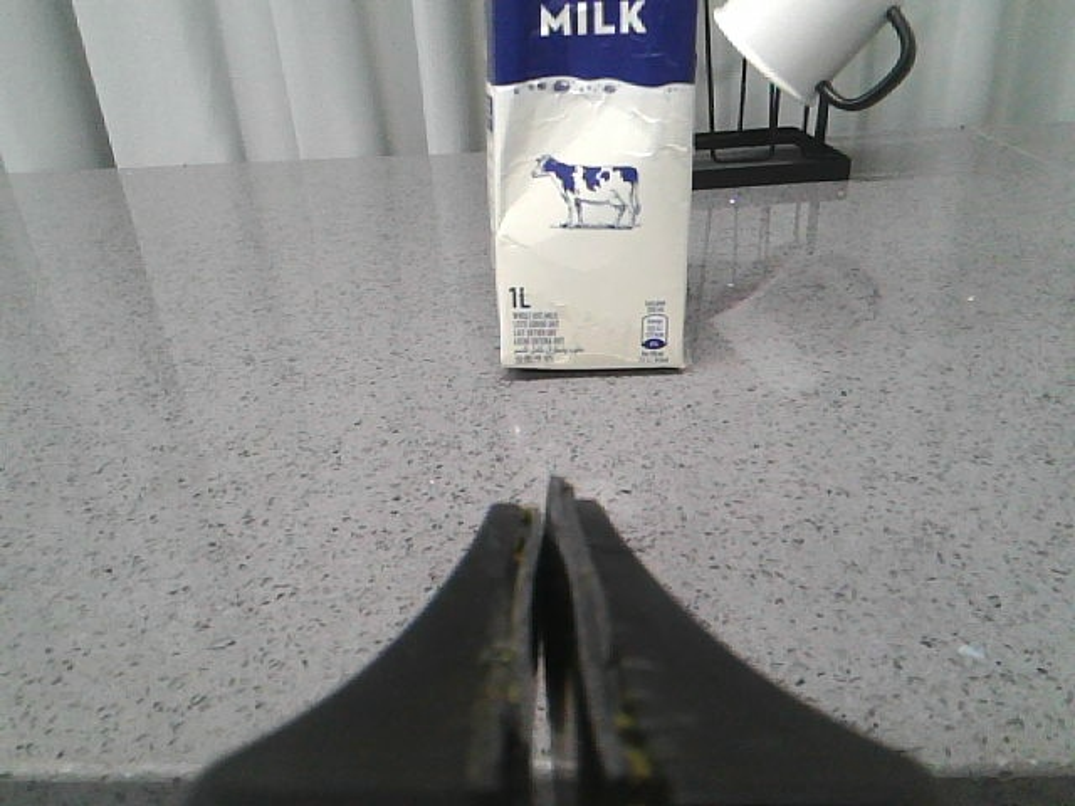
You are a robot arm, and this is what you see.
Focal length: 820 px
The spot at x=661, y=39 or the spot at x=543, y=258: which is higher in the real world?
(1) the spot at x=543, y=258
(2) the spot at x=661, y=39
2
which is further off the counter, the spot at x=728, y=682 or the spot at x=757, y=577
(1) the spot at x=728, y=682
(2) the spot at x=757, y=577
1
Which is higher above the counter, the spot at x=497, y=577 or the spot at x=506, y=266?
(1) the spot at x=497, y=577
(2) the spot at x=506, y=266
1
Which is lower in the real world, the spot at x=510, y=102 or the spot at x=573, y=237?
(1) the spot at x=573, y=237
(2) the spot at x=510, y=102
1
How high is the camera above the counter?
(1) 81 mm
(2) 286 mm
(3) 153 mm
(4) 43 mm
3
